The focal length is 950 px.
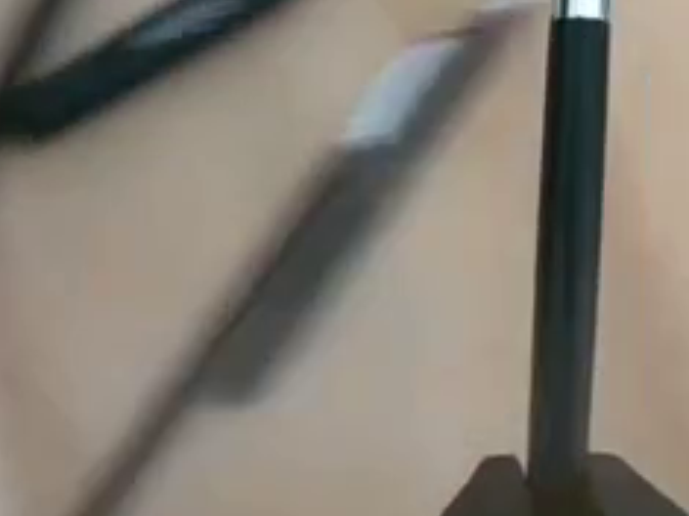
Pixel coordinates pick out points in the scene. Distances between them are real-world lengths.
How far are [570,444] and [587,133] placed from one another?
0.107 ft

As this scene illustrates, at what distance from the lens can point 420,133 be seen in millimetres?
213

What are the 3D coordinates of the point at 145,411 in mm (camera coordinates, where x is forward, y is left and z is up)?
(191, 38, -31)

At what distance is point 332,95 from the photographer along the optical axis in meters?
0.213

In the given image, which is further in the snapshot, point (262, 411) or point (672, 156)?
point (672, 156)

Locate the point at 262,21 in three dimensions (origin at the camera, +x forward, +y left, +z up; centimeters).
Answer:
(21.5, 1.7, 5.1)

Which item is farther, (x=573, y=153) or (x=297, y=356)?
(x=297, y=356)

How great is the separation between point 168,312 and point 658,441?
108 millimetres

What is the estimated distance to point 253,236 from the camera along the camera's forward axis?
20.2 cm

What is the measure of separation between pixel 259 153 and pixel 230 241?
0.067 feet

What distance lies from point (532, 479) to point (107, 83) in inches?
5.48

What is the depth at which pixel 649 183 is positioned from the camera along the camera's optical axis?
21.6cm

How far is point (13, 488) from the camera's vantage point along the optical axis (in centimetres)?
18.5

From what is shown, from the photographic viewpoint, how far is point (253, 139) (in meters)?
0.208

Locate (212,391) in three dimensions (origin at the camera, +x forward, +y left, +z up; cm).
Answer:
(19.3, 2.6, -2.7)

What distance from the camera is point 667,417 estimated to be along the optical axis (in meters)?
0.202

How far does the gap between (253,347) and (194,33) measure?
2.61 inches

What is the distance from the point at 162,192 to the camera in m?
0.203

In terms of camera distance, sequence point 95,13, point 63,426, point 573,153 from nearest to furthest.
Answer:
point 573,153 → point 63,426 → point 95,13

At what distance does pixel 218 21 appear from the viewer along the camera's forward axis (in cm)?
20.7

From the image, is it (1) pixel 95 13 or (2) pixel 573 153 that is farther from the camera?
(1) pixel 95 13

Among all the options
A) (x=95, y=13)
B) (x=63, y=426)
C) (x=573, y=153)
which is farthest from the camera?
(x=95, y=13)

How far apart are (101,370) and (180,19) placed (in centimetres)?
7.4
